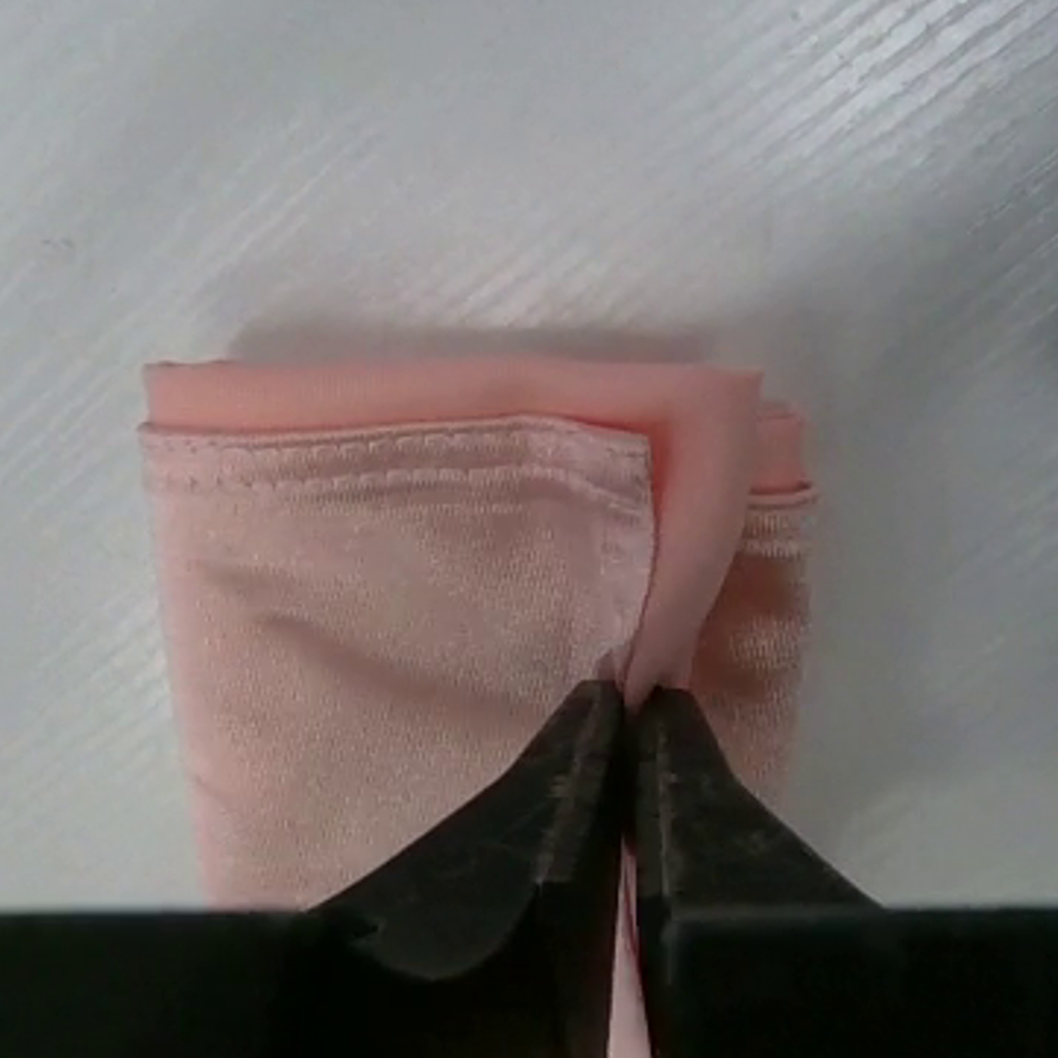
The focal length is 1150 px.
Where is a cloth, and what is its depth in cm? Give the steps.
Pixel: (408, 549)
Edge pixels: (169, 636), (805, 624)
Size in the image = √((805 − 169)² + (636 − 624)²) = 636 px
Actual size ≈ 8.6 cm
Depth = focal length × actual size ÷ size in the image = 1150 × 8.6 ÷ 636 = 15.6 cm
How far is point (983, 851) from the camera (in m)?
0.165
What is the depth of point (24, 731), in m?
0.174
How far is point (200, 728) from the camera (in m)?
0.159
